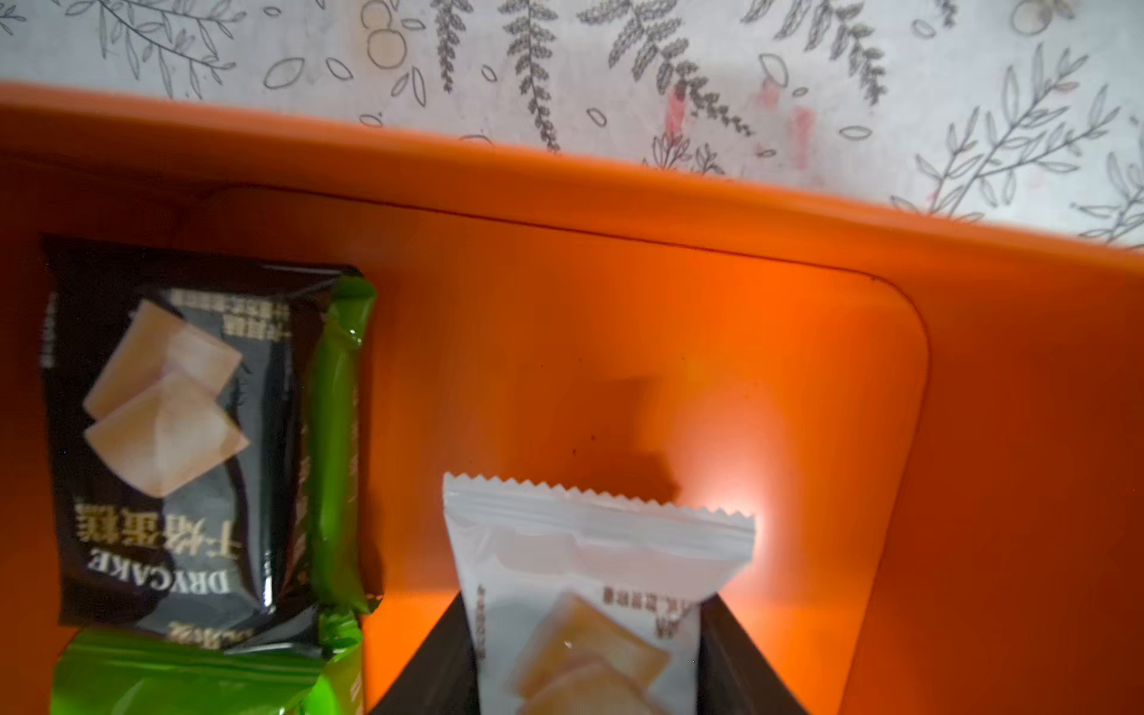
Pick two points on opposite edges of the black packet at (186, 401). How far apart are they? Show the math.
Real span ≈ 6.9 cm
Edges: (163, 637), (201, 254)
Span in pixels = √((201 - 163)² + (637 - 254)²) = 385 px
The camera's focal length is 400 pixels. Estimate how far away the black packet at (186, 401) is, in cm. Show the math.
Depth = focal length · real span / span in pixels = 400 · 6.9 / 385 = 7.2 cm
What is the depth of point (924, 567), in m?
0.089
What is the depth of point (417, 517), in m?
0.106
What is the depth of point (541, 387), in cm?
9.9
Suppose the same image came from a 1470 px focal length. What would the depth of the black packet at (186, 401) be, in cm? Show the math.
Depth = focal length · real span / span in pixels = 1470 · 6.9 / 385 = 26.3 cm
